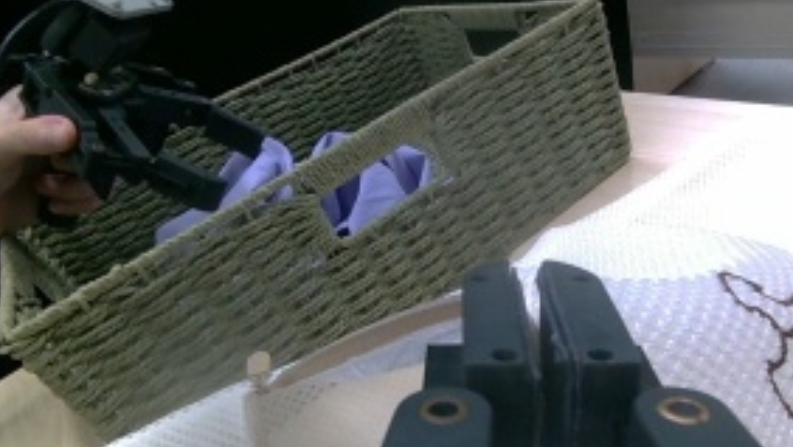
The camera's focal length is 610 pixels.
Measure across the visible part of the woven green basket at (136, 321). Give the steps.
Real size ≈ 37.5 cm
Edge pixels: (6, 352), (612, 59)
Size in pixels = √((612 − 6)² + (352 − 59)²) = 673 px
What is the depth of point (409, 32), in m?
0.586
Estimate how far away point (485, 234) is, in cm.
39.0
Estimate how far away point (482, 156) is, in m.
0.375
